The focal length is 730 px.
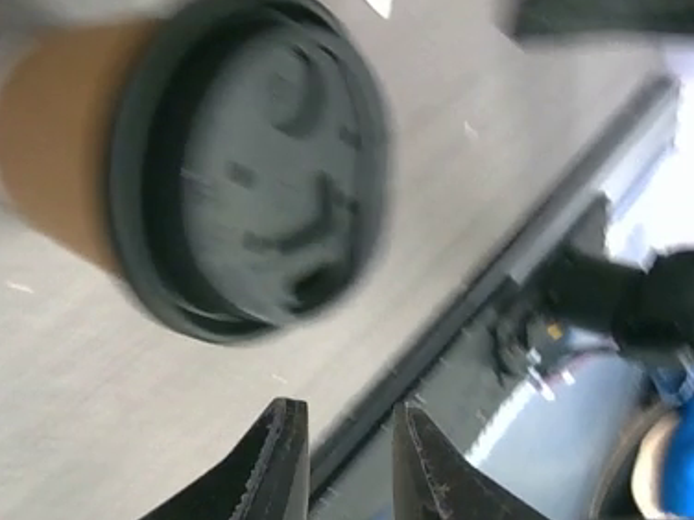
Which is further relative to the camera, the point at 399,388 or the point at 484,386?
the point at 484,386

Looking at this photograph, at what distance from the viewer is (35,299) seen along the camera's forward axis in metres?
0.242

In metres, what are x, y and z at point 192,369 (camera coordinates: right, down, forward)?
(-0.065, 0.047, 0.305)

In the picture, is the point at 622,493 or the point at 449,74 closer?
the point at 449,74

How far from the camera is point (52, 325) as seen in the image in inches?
9.80

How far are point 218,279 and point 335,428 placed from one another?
0.258m

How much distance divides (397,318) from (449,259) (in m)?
0.060

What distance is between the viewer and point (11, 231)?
23.1 centimetres

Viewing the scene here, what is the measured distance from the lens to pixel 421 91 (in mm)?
392

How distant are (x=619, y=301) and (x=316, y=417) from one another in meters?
0.272

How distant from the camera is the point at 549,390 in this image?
0.643 meters

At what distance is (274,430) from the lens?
0.388 feet

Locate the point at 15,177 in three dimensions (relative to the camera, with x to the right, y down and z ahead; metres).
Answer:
(-0.089, -0.022, 0.199)

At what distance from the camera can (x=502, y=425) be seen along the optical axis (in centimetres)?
58.5

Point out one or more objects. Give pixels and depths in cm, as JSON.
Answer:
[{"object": "black lid", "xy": [255, 159], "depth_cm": 16.5}]

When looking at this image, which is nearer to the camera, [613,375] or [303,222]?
[303,222]

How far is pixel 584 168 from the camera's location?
605 mm

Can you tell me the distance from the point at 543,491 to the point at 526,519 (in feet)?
2.288
